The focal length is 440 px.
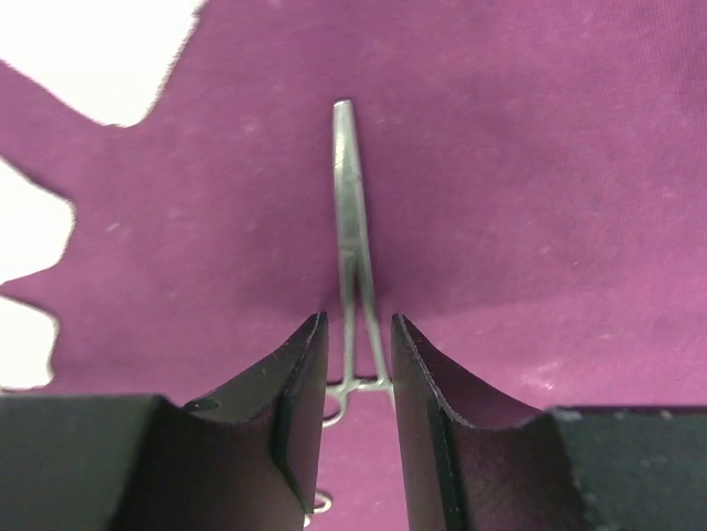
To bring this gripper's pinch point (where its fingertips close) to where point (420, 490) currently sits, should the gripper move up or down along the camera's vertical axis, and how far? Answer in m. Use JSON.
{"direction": "down", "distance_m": 0.023}

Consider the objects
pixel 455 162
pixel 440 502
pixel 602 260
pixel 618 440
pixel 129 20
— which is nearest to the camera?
pixel 618 440

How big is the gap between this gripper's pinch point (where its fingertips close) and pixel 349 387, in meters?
0.039

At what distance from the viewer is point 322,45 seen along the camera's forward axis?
9.8 centimetres

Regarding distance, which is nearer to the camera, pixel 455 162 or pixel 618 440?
pixel 618 440

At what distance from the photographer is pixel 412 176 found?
0.118 meters

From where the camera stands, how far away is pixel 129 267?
0.451ft

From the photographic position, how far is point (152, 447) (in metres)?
0.035

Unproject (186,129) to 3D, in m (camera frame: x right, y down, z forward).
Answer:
(-0.045, -0.036, 0.110)

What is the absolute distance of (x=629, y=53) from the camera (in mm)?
98

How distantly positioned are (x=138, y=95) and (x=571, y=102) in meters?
0.105

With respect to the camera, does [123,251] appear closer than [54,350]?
Yes

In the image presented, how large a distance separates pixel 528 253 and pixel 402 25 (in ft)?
0.247

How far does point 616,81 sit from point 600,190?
0.030 metres

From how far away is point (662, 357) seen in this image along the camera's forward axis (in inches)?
6.47

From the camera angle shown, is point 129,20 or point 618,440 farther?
point 129,20

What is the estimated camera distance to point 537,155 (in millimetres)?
114

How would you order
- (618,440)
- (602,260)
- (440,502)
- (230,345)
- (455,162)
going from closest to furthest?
(618,440) → (440,502) → (455,162) → (602,260) → (230,345)

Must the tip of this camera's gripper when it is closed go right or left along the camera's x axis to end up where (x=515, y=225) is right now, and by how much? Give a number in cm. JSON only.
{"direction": "right", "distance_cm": 4.6}

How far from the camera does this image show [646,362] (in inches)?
6.55

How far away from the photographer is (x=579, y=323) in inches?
6.02

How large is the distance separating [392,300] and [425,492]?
0.077 m

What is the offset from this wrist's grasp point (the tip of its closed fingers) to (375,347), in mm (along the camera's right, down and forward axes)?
(6, 10, 11)

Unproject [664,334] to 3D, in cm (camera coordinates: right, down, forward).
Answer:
(11.0, 2.3, 15.7)

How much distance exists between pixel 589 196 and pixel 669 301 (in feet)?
0.188

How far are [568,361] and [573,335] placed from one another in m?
0.015

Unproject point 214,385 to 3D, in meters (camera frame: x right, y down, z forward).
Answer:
(-0.060, 0.046, 0.176)
